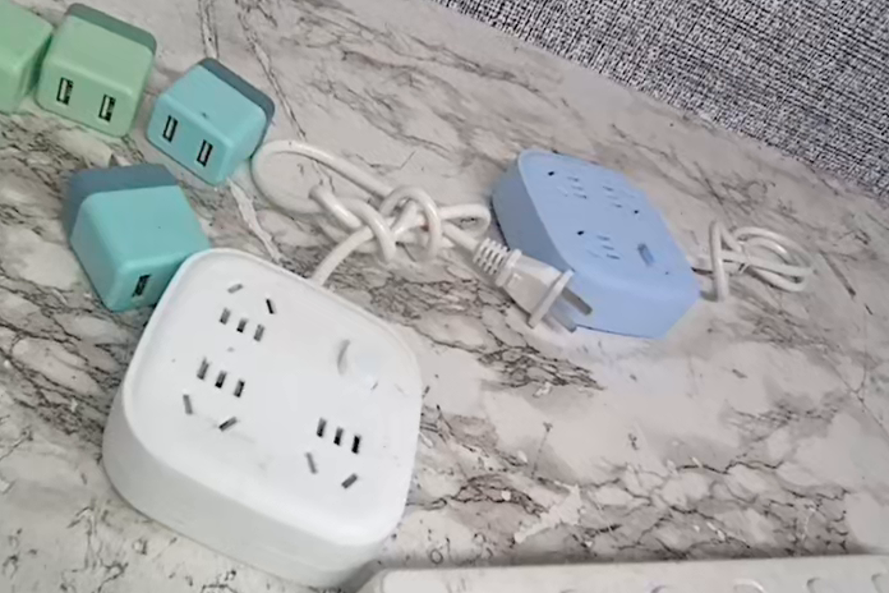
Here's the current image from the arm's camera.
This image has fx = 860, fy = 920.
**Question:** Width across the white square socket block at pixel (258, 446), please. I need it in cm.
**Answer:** To fit around the white square socket block at pixel (258, 446), the fingers should spread 9.3 centimeters.

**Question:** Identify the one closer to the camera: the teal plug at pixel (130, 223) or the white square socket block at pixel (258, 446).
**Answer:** From the camera's viewpoint, the closer of the teal plug at pixel (130, 223) and the white square socket block at pixel (258, 446) is the white square socket block.

